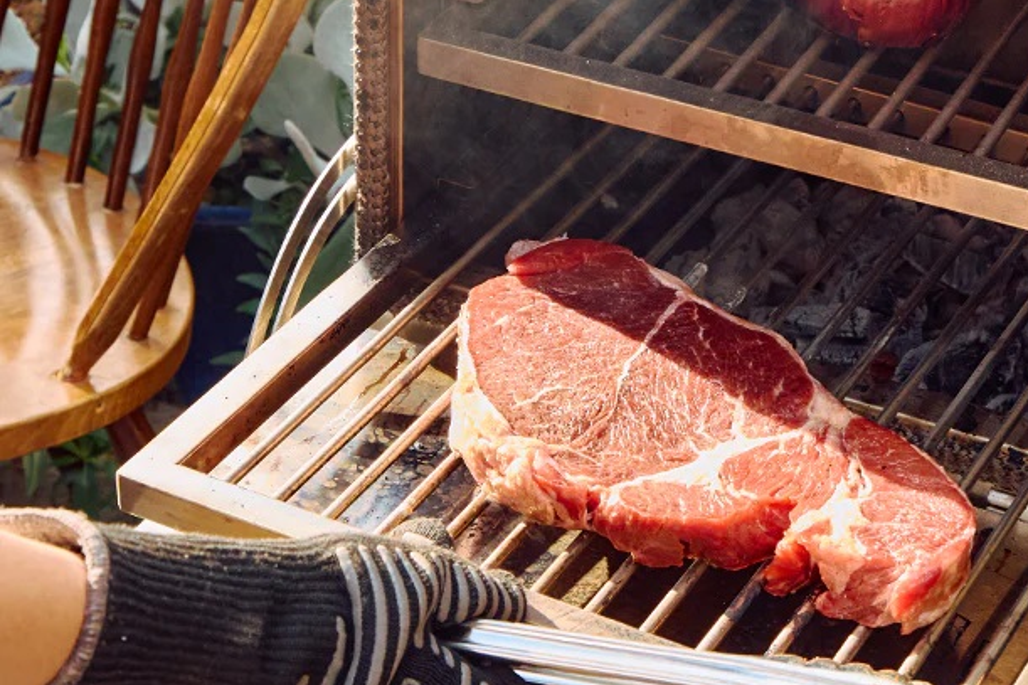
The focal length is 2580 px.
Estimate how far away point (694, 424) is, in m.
1.226
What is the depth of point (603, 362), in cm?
125.4
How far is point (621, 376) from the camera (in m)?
1.248
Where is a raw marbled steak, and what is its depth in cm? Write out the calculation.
Location: (692, 436)
Endpoints: (460, 320), (964, 578)
Apparent size = sqrt((964 - 460)^2 + (578 - 320)^2) = 566 px
True size ≈ 26.6 cm
Depth = focal length * true size / apparent size = 2580 * 26.6 / 566 = 121.3 cm
